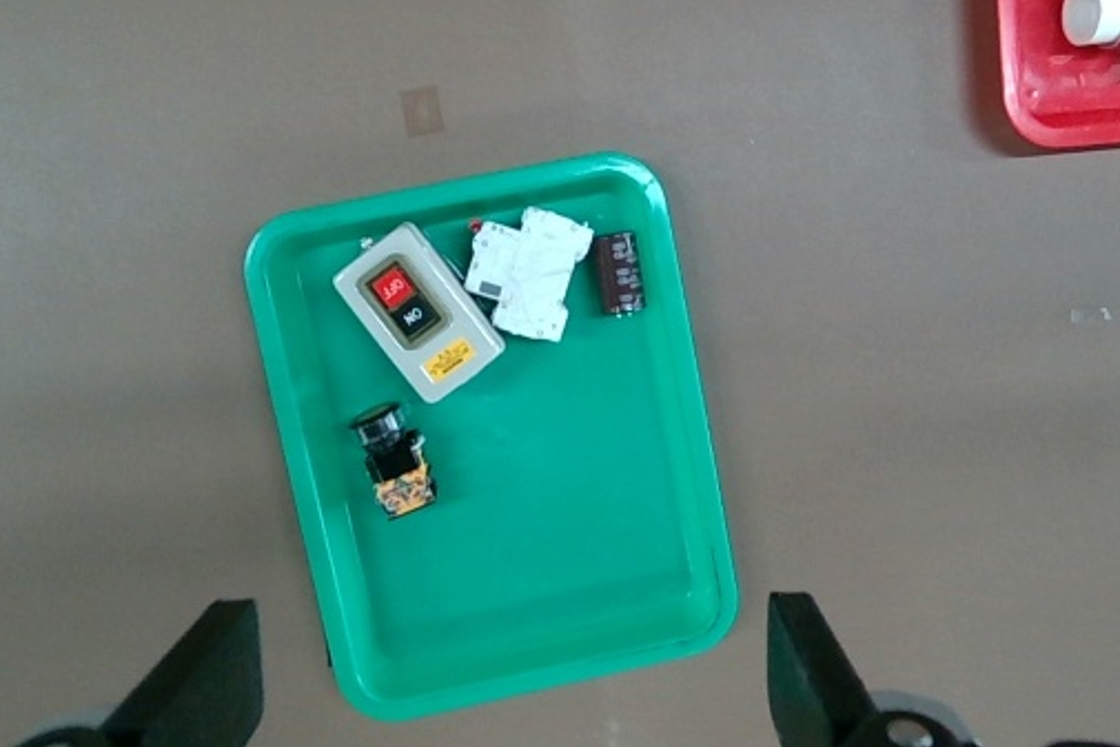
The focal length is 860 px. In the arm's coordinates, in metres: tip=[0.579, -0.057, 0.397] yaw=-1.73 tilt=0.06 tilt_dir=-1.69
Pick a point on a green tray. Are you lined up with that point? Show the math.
Green tray: pixel (568, 555)
Where the gripper would land: (519, 338)
Error right in the image ≈ 0.029 m
Error up in the image ≈ -0.151 m
Image right, in the arm's axes = (cos(yaw), sin(yaw)) = (cos(-1.73), sin(-1.73)) = (-0.159, -0.987)
Image up, in the arm's axes = (-sin(yaw), cos(yaw)) = (0.987, -0.159)
Move = error right × image right + error up × image up = 0.029 × (-0.159, -0.987) + (-0.151) × (0.987, -0.159) = (-0.154, -0.005) m
Target = tip + move = (0.579, -0.057) + (-0.154, -0.005) = (0.425, -0.062) m
Length of the move = √((-0.154)² + (-0.005)²) = 0.154 m
Lined up (within 0.02 m)? 0.154 ≥ 0.02, so no
